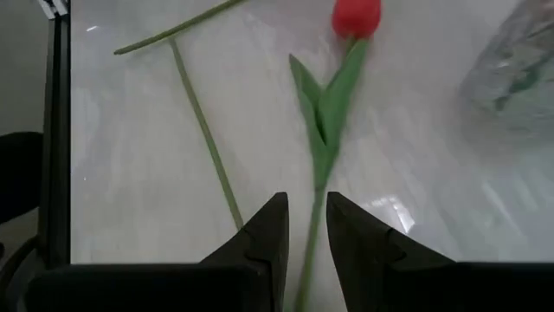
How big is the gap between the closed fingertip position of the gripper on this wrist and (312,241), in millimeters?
45

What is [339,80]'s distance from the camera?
0.181 metres

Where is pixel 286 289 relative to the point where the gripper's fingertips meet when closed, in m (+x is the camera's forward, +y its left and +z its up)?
(0.030, 0.008, -0.047)

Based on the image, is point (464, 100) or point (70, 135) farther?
point (70, 135)

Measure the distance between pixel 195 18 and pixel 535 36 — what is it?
0.217 meters

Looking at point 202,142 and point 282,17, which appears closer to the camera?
point 202,142

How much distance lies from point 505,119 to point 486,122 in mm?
11

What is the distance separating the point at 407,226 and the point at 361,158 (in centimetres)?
4.4

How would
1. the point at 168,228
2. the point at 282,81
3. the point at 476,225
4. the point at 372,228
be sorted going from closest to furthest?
the point at 372,228 → the point at 476,225 → the point at 168,228 → the point at 282,81

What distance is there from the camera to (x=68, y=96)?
0.694ft

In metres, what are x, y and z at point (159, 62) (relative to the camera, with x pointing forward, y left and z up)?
(0.211, 0.092, 0.073)

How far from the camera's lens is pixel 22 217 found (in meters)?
0.174

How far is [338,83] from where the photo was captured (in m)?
0.180

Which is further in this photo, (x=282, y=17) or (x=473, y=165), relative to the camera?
(x=282, y=17)

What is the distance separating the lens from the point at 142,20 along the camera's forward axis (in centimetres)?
23.2

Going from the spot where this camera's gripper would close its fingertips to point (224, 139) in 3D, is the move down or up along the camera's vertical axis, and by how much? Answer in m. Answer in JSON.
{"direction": "up", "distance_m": 0.031}

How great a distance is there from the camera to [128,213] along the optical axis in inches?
6.56

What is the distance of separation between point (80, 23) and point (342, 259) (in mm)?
289

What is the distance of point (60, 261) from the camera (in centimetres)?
16.0

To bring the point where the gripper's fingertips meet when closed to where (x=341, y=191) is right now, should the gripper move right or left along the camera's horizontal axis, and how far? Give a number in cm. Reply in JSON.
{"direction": "right", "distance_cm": 2.3}

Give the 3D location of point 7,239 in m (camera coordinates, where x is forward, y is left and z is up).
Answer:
(0.167, 0.165, -0.049)

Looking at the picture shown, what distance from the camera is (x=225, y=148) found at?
0.175m

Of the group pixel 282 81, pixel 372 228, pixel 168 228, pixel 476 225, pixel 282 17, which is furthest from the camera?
pixel 282 17

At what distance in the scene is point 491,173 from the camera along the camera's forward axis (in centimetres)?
14.8

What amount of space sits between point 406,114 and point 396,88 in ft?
0.065

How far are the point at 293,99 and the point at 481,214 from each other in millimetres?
123

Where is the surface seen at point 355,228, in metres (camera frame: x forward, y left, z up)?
(0.075, -0.020, -0.019)
